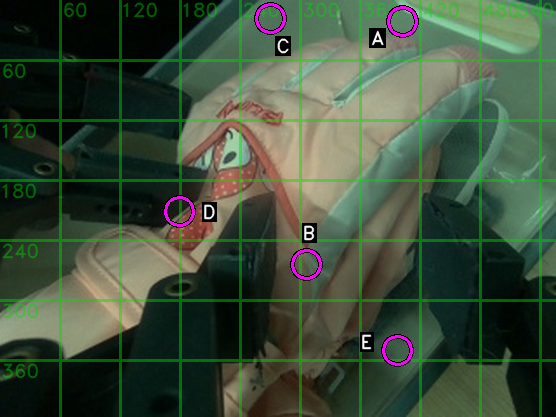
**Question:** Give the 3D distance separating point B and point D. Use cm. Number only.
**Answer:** 4.6

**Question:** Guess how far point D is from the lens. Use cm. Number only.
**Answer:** 12.2

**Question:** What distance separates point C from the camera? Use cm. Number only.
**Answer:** 22.2

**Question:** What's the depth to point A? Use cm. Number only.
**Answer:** 21.4

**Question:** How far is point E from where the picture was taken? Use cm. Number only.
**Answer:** 18.3

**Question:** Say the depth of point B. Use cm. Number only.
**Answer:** 10.0

